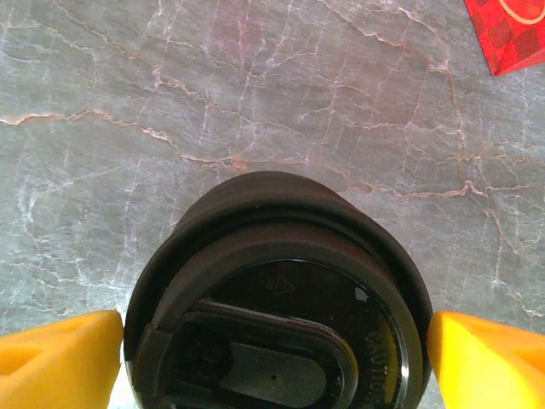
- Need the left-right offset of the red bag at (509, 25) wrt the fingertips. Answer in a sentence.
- To be in line with the red bag, the fingertips should slide 11.6 centimetres to the right.
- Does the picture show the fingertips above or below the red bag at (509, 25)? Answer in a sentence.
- In the picture, the fingertips are below the red bag at (509, 25).
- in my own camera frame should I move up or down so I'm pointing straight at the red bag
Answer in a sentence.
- In this camera frame, the fingers aim at the red bag once they move up.
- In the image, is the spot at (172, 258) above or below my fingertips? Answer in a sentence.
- The spot at (172, 258) appears above the fingertips in the image.
